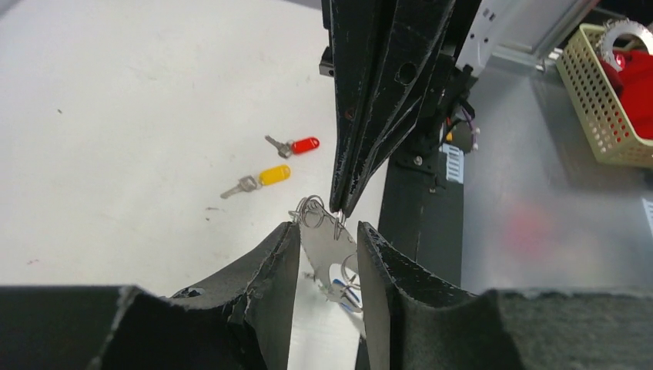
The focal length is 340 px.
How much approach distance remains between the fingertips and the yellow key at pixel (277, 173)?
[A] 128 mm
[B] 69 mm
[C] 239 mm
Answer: [C] 239 mm
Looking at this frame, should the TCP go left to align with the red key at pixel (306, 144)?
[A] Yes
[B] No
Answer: [A] Yes
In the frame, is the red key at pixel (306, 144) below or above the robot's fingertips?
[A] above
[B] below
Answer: [A] above
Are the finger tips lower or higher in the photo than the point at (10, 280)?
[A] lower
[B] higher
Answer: [B] higher
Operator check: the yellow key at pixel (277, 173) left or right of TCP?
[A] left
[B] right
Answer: [A] left
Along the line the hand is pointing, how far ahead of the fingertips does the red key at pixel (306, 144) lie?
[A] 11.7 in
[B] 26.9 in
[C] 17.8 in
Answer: [A] 11.7 in
